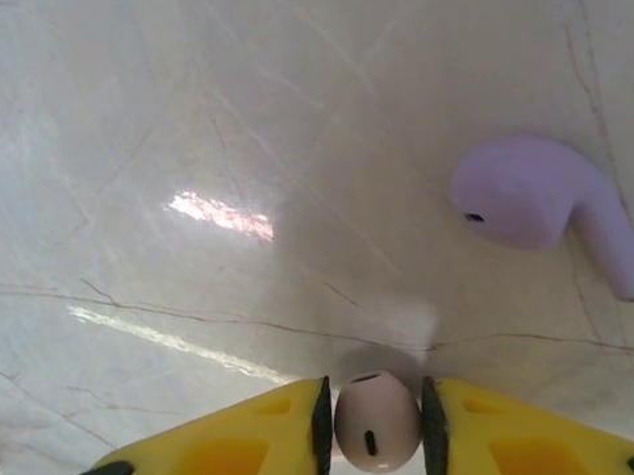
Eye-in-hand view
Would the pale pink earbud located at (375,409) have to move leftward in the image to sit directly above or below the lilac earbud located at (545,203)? No.
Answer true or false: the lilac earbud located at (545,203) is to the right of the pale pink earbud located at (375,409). True.
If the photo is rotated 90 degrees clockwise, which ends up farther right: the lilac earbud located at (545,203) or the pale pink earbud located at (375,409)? The lilac earbud.
